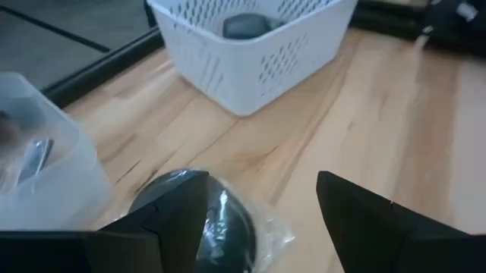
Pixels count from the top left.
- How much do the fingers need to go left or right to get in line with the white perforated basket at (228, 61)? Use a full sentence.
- Measured left/right from the fingertips, the white perforated basket at (228, 61) sits 2 centimetres to the left.
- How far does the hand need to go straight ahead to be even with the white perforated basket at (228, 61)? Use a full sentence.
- To be level with the white perforated basket at (228, 61), the gripper must still advance 11 centimetres.
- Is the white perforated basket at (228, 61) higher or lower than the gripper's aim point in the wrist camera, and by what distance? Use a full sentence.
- In the gripper frame, the vertical correction needed to align with the white perforated basket at (228, 61) is 5 centimetres up.
